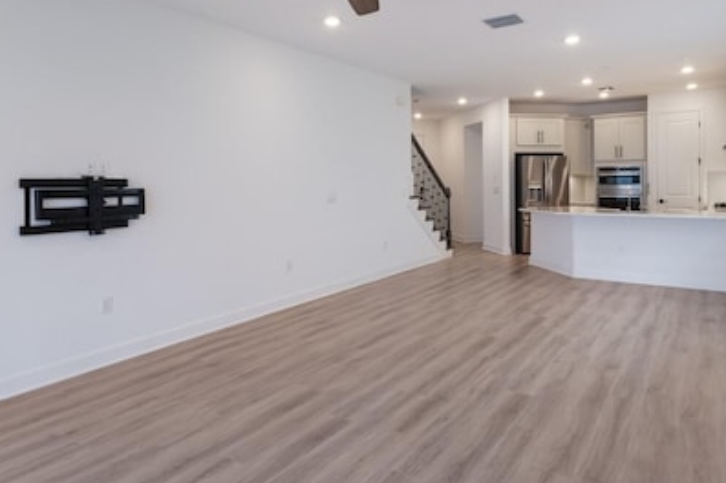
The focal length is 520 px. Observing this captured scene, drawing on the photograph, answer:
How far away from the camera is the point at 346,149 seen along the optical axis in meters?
6.51

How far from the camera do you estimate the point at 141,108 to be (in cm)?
414

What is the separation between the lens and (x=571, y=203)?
9.69 metres

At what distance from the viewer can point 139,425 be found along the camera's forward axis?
3.06m

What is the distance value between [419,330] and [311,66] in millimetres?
3221

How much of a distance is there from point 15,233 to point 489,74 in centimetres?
574

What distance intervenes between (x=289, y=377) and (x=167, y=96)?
101 inches

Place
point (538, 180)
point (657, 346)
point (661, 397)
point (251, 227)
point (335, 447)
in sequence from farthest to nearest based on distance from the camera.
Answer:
point (538, 180) → point (251, 227) → point (657, 346) → point (661, 397) → point (335, 447)

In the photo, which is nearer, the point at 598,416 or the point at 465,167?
the point at 598,416

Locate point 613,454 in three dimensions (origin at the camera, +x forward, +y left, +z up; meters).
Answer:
(2.68, -1.24, -1.04)

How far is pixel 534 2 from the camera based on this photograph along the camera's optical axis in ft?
13.4

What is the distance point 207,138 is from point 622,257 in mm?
5423

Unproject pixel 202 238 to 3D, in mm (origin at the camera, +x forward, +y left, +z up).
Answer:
(4731, 1469, 45)

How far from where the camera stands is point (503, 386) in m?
3.51

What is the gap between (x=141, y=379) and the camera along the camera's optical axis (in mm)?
3739

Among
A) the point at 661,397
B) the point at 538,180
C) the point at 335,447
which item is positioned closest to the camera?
the point at 335,447

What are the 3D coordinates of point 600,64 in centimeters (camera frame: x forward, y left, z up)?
(630, -298, 223)

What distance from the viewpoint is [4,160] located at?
132 inches

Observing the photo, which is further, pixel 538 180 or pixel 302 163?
pixel 538 180

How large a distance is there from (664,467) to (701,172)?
7.01 m

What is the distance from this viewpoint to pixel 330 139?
6.22 m

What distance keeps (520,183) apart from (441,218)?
61.5 inches

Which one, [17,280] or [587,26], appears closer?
[17,280]
